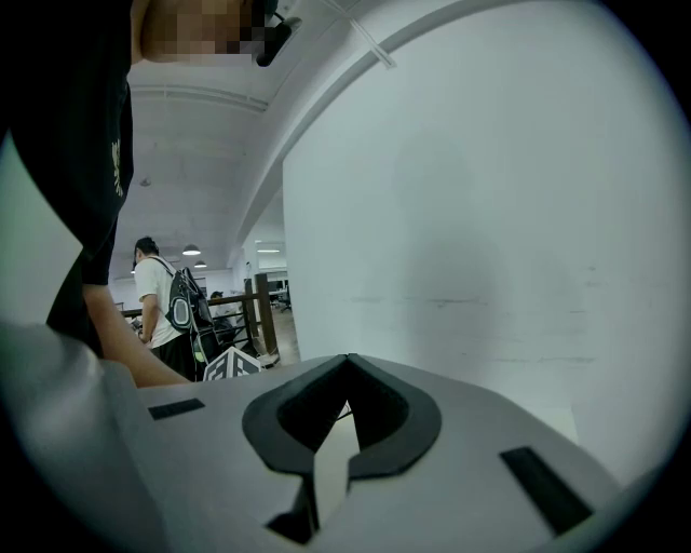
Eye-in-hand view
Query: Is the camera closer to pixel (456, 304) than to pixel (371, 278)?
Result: Yep
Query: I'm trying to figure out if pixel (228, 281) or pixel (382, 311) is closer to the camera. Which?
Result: Pixel (382, 311)
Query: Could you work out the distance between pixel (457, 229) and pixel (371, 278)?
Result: 12.4 inches
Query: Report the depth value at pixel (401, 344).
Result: 19.8 inches
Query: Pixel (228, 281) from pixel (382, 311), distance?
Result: 240.0 inches
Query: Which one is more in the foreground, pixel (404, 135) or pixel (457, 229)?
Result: Pixel (457, 229)
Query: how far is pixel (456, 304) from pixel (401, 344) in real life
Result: 8.9 inches
